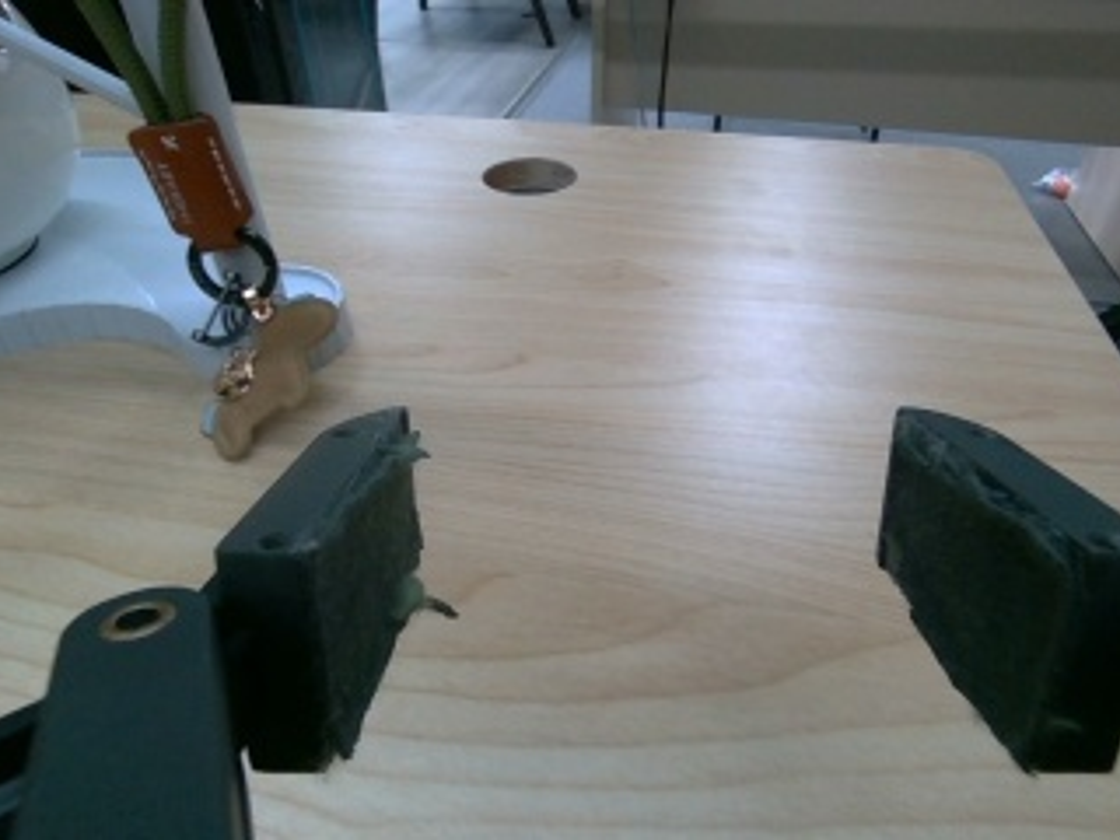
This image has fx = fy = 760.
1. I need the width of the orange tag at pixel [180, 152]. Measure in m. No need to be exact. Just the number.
0.02
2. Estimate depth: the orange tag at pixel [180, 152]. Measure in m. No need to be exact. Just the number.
0.21
